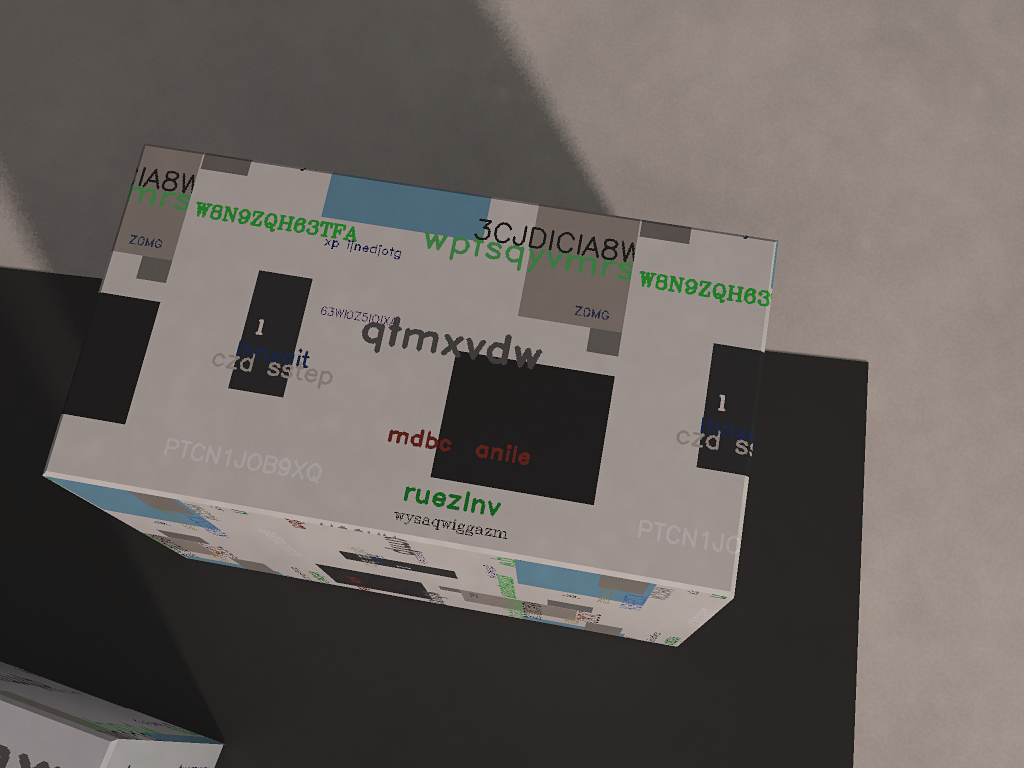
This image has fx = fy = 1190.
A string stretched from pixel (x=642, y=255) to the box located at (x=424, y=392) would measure 0.05 m.
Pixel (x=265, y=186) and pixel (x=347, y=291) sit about 0.03 m from each other.
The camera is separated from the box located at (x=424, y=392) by 0.21 m.
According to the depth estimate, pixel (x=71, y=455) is 0.21 m from the camera.
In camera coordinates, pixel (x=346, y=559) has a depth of 0.24 m.
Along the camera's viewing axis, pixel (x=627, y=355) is 0.21 m out.
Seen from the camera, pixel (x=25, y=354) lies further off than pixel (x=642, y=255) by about 0.09 m.
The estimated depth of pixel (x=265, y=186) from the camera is 0.22 m.
